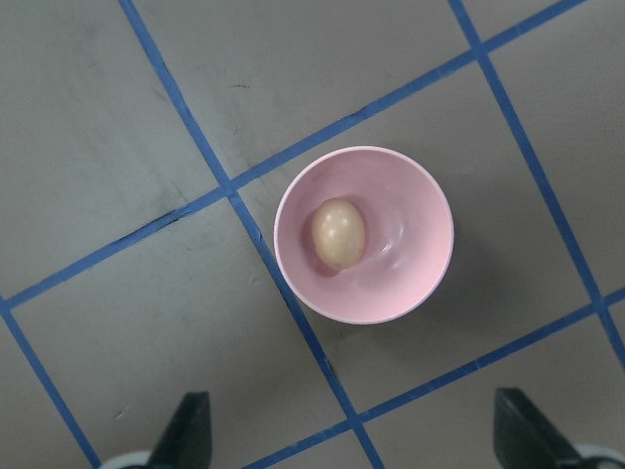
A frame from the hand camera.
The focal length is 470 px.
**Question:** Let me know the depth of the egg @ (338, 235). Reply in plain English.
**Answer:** About 14.5 inches.

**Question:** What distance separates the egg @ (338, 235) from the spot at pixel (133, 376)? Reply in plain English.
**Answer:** Straight line: 9.2 inches.

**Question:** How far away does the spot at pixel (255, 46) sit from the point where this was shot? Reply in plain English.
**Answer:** The depth is 15.3 inches.

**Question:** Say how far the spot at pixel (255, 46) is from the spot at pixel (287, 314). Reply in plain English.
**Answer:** Estimated: 9.1 inches.

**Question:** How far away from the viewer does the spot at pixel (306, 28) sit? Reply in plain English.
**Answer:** 15.1 inches.

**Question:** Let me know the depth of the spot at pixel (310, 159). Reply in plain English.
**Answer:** Approximately 15.7 inches.

